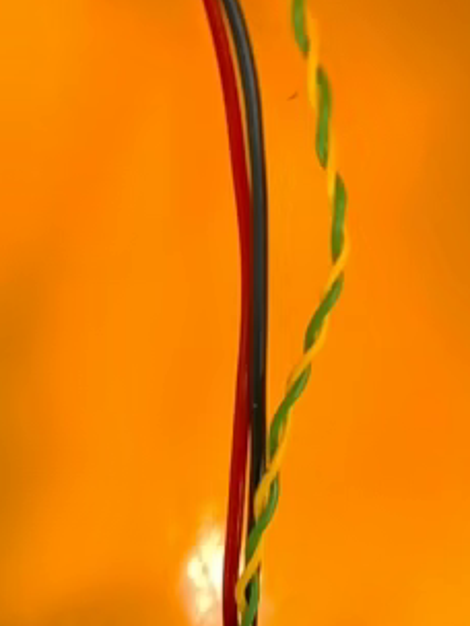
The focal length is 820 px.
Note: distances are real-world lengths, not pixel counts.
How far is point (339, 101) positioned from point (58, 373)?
5.7 cm

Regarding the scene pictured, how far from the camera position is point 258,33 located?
10.4 centimetres

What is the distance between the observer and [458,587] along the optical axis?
0.490ft

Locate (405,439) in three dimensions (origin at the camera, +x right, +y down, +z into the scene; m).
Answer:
(0.028, 0.021, 0.134)

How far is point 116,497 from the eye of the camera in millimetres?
133

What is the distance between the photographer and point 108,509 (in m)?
0.134

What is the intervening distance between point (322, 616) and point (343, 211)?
7.8cm

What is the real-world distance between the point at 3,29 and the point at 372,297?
0.063 meters

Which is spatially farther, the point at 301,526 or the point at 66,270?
the point at 301,526

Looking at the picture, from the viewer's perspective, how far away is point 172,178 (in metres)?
0.111

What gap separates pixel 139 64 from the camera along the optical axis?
0.104 meters

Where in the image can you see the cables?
[256, 244]

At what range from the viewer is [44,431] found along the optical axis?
127 millimetres

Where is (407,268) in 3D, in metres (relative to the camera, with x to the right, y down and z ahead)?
(0.025, -0.007, 0.120)

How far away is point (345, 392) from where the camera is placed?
129mm

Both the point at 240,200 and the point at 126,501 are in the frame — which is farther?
the point at 126,501
